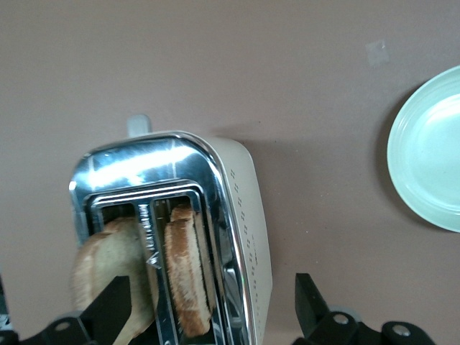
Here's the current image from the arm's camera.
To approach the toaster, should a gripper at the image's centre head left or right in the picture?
left
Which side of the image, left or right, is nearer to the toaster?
left
